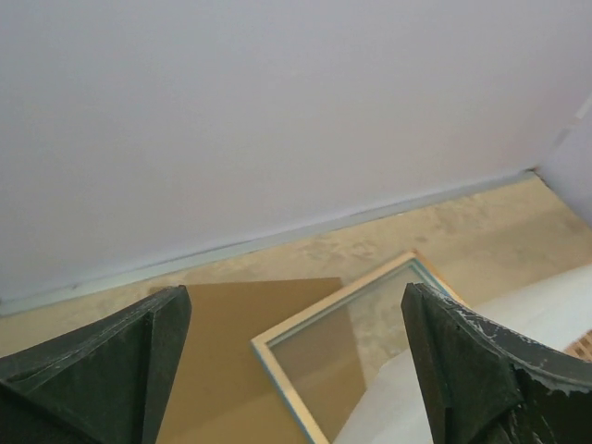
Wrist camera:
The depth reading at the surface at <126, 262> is 62.9 centimeters.
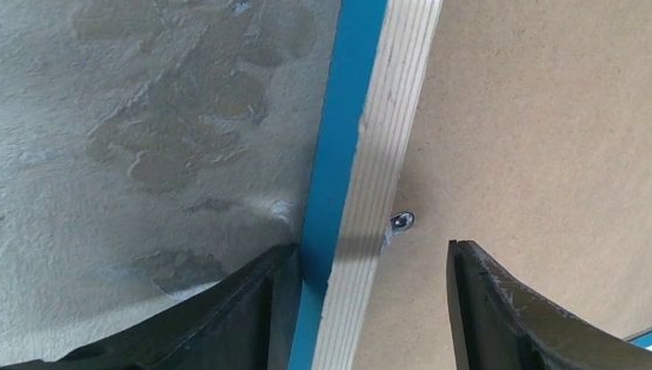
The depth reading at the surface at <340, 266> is 14.5 centimeters.
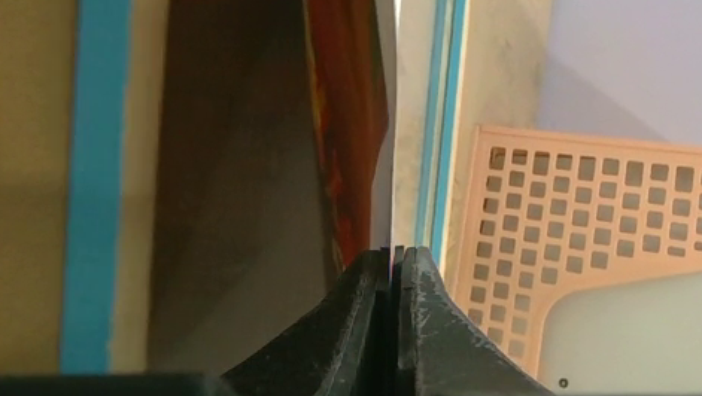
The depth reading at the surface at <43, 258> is 20.7 centimeters.
